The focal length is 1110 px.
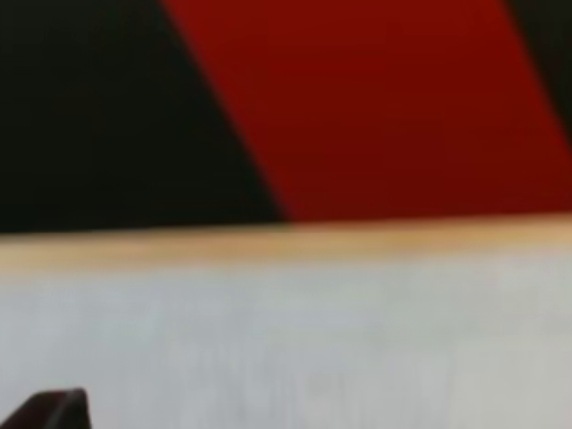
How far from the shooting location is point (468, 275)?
71.7 cm

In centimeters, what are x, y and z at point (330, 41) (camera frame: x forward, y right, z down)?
(107.0, 4.3, -16.6)

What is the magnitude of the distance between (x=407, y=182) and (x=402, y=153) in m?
0.035

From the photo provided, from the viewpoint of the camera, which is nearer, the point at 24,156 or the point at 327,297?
the point at 327,297

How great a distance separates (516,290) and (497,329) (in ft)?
0.145

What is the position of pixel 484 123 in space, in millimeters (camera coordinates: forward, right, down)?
(1098, 195, -89)

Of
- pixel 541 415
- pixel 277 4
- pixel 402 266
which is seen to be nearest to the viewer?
pixel 541 415

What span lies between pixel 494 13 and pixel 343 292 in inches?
16.82

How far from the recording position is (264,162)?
44.94 inches

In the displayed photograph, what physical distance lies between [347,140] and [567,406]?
0.557 metres

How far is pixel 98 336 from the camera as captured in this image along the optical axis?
70.5cm

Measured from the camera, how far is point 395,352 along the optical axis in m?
0.656

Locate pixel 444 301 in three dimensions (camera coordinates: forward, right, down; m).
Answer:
(0.695, 0.099, 0.054)

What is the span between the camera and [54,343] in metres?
0.702

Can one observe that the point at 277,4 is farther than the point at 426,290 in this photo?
Yes

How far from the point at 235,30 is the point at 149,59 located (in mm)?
92

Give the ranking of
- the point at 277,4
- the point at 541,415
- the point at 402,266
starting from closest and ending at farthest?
the point at 541,415 → the point at 402,266 → the point at 277,4

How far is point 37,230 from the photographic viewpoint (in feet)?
3.947

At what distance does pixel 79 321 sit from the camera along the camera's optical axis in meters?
0.722

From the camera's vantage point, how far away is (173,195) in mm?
1169

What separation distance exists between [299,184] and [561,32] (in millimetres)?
299

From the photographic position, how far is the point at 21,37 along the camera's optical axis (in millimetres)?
1097
